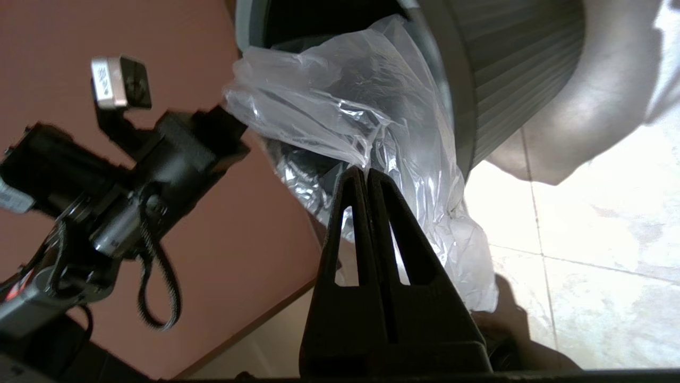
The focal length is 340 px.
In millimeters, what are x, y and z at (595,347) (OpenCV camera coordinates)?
(381, 231, 505)

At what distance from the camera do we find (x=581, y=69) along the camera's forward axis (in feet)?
1.208

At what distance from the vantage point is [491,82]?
0.211 metres

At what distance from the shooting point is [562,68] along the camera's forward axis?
324mm

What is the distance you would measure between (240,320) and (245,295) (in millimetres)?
66

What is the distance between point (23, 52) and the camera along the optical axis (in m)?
0.626

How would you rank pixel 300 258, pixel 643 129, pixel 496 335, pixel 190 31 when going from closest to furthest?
pixel 643 129 → pixel 496 335 → pixel 190 31 → pixel 300 258

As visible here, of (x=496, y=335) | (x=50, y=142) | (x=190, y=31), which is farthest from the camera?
(x=190, y=31)

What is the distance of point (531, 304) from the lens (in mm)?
564

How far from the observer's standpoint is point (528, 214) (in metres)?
0.496

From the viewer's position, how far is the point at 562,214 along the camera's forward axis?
1.494 feet

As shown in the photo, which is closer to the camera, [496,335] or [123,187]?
[123,187]

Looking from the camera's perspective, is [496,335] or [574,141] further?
[496,335]

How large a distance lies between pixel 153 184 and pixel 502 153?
0.439 metres

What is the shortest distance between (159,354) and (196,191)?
27.47 inches

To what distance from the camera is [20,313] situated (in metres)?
0.297

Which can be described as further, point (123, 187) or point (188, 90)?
point (188, 90)

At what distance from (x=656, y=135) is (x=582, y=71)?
9.8 centimetres

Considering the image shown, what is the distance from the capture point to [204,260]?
843mm

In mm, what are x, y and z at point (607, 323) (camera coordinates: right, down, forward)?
(375, 183, 475)

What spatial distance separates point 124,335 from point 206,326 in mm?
179

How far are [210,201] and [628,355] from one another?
83.8 cm

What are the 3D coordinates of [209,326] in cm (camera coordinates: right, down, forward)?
(-33.1, 33.6, 85.9)
